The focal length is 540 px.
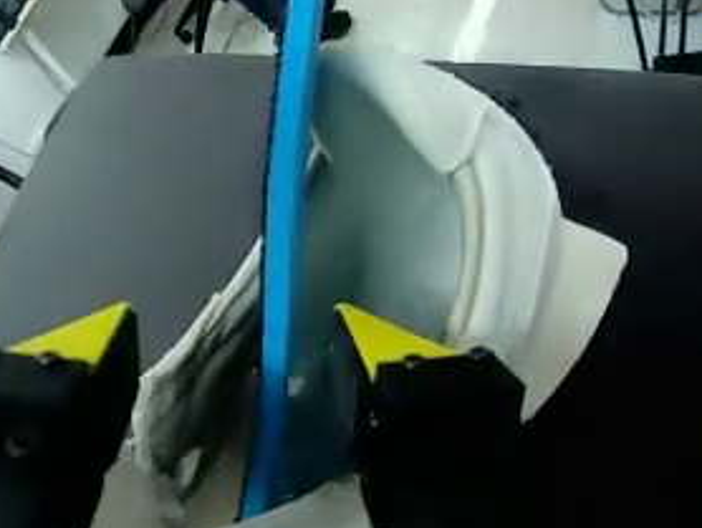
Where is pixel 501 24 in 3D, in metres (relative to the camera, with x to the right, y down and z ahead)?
(0.409, -0.575, 1.226)

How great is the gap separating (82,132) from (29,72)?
8.578ft

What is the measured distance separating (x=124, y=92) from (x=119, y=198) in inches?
6.97

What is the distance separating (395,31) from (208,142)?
126.8 centimetres

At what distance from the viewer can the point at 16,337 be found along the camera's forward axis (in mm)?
480

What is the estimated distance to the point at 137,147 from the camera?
18.03 inches

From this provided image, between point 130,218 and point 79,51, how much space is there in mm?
2943

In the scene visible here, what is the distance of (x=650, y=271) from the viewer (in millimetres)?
171

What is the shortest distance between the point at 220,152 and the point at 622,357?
0.969ft

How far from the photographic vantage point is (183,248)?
1.152 ft

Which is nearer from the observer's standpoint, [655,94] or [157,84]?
[655,94]

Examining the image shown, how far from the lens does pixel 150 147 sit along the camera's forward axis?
43.9cm

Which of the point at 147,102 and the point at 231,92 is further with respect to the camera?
the point at 147,102

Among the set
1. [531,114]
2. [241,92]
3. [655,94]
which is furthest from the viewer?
[241,92]

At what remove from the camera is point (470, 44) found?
4.183 ft

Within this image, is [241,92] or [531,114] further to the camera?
[241,92]

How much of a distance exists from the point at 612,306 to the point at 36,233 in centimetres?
59.5

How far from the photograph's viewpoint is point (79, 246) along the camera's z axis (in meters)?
0.459

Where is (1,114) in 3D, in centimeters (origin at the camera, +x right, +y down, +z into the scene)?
(-199.6, -78.2, 249.1)

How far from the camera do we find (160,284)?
350 millimetres

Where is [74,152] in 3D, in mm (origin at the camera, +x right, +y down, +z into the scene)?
(-332, -125, 571)

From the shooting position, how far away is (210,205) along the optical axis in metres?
0.347

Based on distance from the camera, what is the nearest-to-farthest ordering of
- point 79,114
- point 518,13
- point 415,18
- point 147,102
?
1. point 147,102
2. point 79,114
3. point 518,13
4. point 415,18
